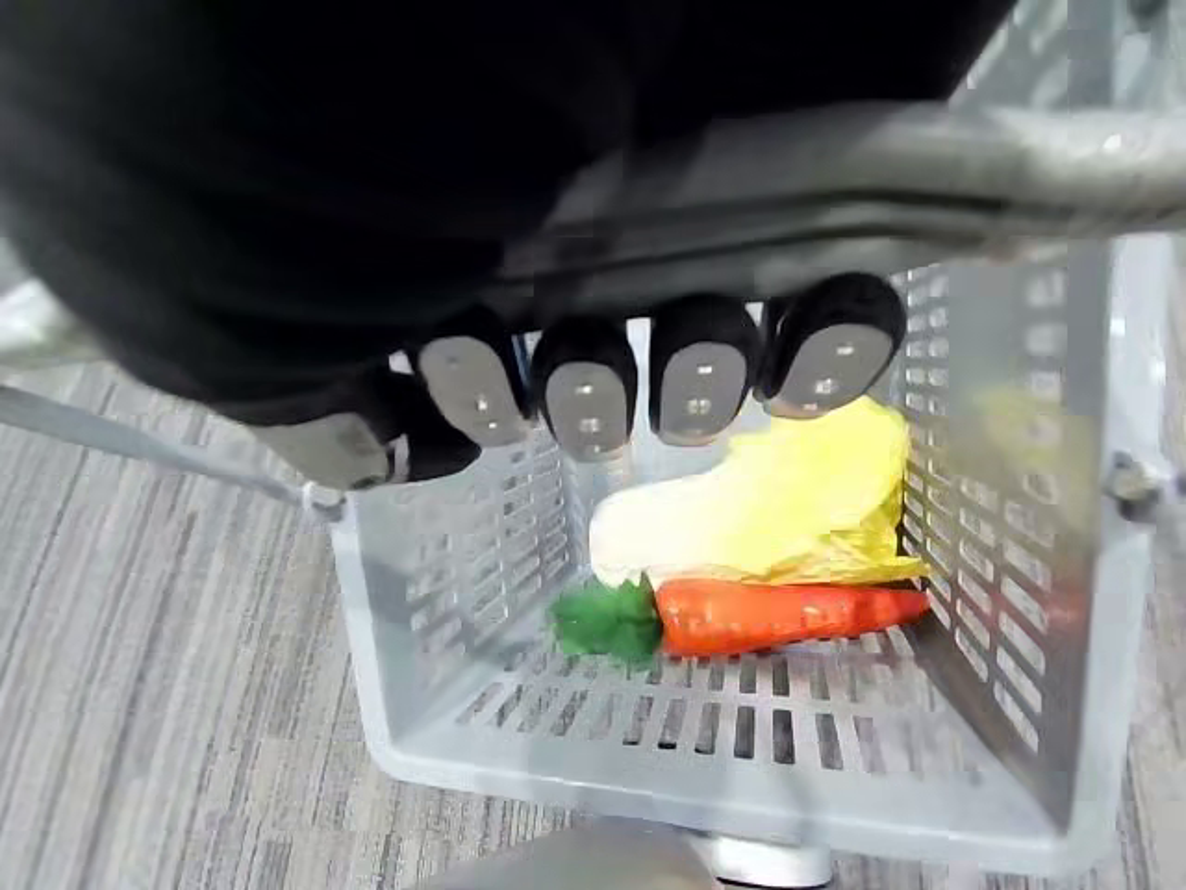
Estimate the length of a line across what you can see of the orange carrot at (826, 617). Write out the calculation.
Actual size ≈ 14.2 cm
Opposite edges: (660, 617), (920, 617)
Size in the image = 920 − 660 = 260 px
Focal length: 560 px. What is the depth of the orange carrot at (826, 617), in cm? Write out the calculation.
Distance from the camera = focal length × actual size / size in the image = 560 × 14.2 / 260 = 30.6 cm
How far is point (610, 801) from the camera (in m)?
0.23
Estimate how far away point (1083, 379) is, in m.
0.18
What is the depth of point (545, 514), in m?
0.38
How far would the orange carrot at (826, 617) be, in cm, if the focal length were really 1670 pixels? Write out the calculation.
Distance from the camera = focal length × actual size / size in the image = 1670 × 14.2 / 260 = 91.2 cm
